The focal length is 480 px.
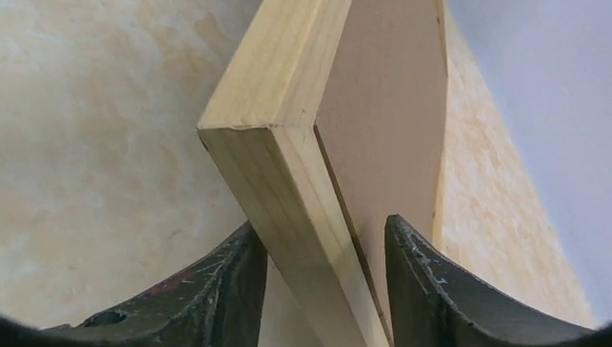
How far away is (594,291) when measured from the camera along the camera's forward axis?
62.5 centimetres

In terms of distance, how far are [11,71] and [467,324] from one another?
290 mm

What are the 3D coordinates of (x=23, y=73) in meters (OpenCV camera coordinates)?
(-0.160, -0.057, 0.279)

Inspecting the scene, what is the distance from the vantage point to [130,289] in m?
0.27

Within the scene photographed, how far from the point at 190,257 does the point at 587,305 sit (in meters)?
0.56

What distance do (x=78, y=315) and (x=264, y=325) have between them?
0.357 feet

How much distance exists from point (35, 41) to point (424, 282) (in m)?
0.29

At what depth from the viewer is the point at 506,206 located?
577 mm

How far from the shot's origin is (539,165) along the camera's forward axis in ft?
2.18

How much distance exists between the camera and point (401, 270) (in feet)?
0.40

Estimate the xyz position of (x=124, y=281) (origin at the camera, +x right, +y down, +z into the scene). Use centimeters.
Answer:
(-9.8, 5.8, 26.7)

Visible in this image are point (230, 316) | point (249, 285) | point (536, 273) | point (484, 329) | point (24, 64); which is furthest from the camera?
point (536, 273)

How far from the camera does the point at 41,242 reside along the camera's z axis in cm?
24.9

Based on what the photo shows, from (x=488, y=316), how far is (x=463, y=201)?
0.47 metres

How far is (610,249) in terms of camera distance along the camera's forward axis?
0.61 metres

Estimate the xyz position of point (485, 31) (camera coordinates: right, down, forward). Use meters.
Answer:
(0.277, -0.219, 0.708)

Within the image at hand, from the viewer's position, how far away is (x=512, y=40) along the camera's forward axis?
0.68 m

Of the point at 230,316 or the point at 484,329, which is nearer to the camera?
the point at 484,329

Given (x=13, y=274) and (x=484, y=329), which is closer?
(x=484, y=329)

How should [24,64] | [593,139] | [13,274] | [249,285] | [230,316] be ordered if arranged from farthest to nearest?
1. [593,139]
2. [24,64]
3. [13,274]
4. [249,285]
5. [230,316]

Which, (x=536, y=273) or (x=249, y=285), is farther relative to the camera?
(x=536, y=273)

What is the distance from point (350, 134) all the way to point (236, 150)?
0.05m

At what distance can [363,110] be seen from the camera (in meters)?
0.16
